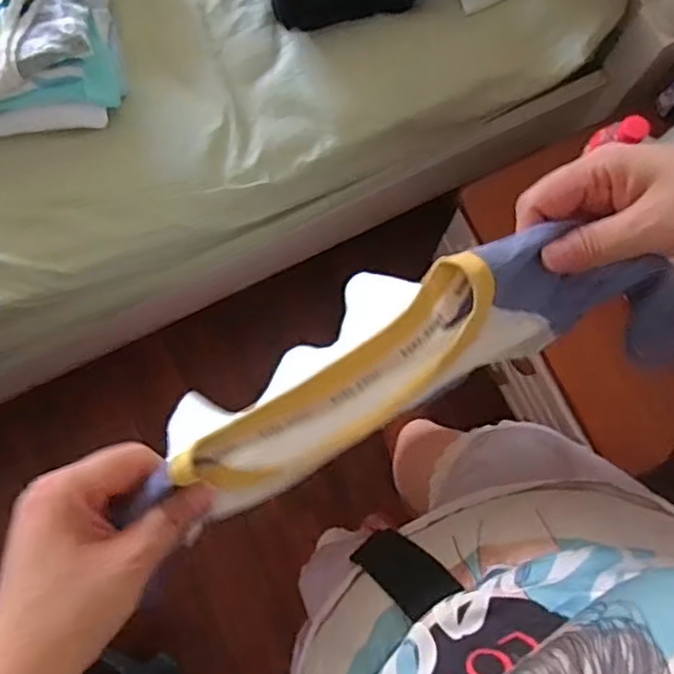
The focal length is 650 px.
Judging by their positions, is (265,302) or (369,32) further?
(265,302)

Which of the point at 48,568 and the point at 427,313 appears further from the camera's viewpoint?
the point at 427,313

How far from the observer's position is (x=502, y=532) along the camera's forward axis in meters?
0.368

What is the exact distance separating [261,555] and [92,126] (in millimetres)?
750

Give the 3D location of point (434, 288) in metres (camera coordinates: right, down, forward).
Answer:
(0.049, -0.025, 0.332)

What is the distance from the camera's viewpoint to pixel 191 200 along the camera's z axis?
864mm

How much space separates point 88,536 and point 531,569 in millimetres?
215

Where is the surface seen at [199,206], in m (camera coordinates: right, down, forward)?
(-0.186, -0.176, 0.872)

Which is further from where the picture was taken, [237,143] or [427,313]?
[237,143]

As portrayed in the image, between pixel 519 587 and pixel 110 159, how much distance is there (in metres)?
0.706

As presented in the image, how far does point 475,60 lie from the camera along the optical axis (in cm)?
83.8

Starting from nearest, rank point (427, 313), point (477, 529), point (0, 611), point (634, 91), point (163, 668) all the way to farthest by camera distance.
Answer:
point (0, 611) → point (427, 313) → point (477, 529) → point (634, 91) → point (163, 668)

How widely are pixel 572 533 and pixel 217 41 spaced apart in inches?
28.45

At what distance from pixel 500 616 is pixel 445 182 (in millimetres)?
973

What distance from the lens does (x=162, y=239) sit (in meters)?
0.873

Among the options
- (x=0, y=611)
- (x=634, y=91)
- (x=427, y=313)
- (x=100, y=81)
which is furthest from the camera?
(x=634, y=91)

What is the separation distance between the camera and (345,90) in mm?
828

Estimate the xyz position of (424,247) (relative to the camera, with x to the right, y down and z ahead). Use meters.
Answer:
(0.139, -0.144, 1.054)

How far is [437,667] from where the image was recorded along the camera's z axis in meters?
0.305

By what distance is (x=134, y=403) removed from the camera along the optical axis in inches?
50.60

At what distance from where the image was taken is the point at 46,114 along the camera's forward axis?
773 millimetres

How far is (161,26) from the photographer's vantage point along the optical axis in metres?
0.813

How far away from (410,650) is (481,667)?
0.130ft
